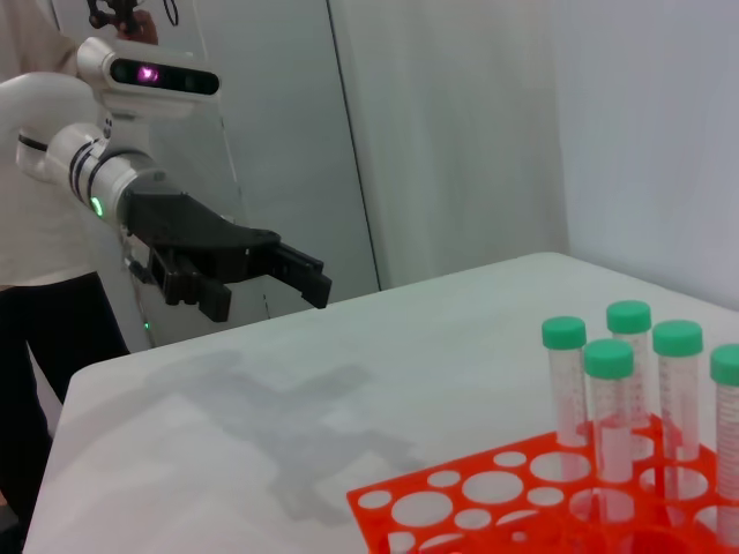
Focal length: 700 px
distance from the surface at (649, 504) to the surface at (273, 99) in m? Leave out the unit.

1.78

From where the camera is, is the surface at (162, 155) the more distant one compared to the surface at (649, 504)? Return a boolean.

True

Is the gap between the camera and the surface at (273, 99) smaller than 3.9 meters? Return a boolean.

True

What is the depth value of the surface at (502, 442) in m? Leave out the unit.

0.47

